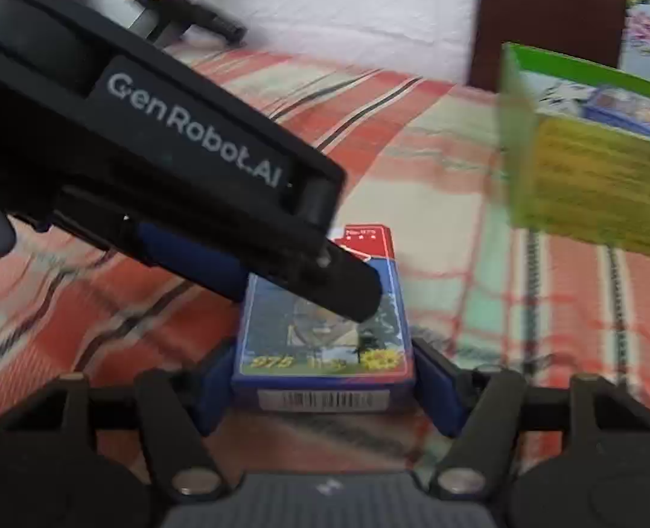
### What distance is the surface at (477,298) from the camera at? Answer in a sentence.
The camera depth at the surface at (477,298) is 0.187 metres.

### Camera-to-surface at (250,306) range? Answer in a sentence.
As far as I can tell, the surface at (250,306) is 0.136 metres from the camera.

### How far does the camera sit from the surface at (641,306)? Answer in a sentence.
The surface at (641,306) has a depth from the camera of 0.182 metres.

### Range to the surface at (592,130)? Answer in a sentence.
In camera coordinates, the surface at (592,130) has a depth of 0.188 metres.

